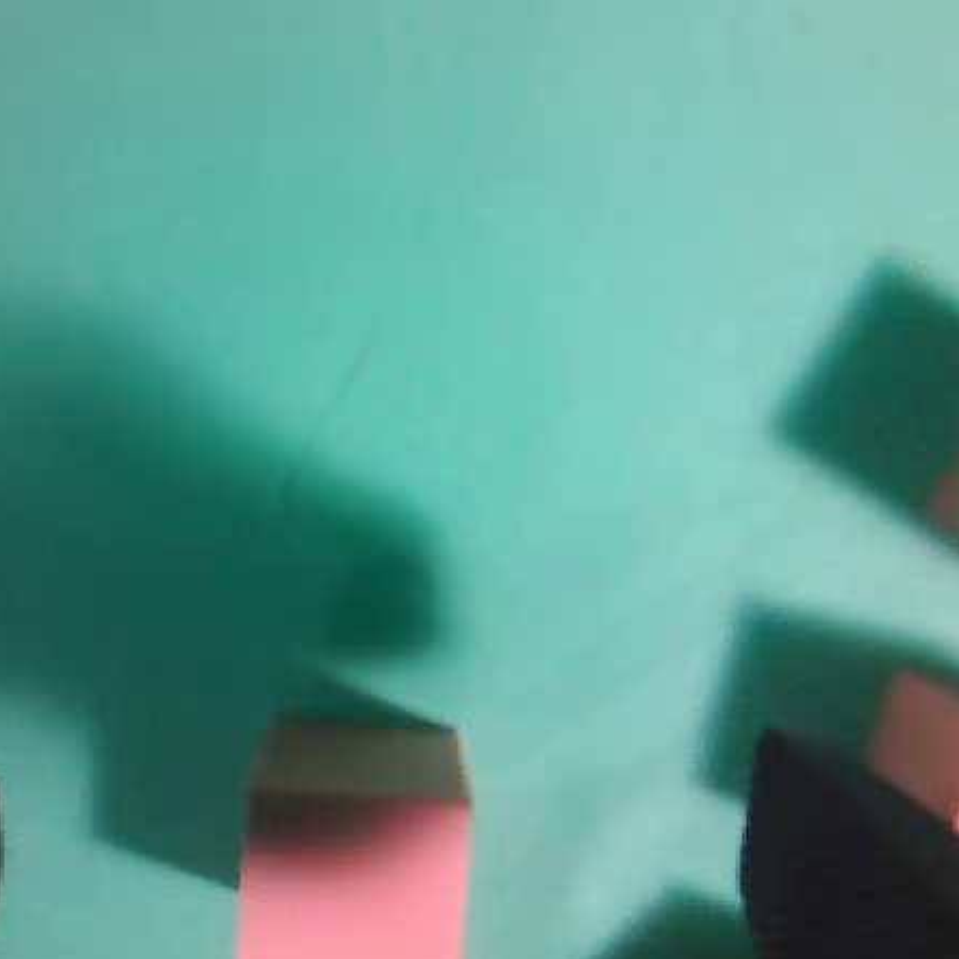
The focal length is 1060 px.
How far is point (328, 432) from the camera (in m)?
0.17
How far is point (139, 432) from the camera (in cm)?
16.8
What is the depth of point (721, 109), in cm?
16.1
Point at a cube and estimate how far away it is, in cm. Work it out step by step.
Location: (352, 914)
Edge pixels: (244, 848), (468, 871)
Span in the image = sqrt((468 - 244)^2 + (871 - 848)^2) = 225 px
Physical span: about 2.8 cm
Distance from the camera = focal length * physical span / span in the image = 1060 * 2.8 / 225 = 13.2 cm
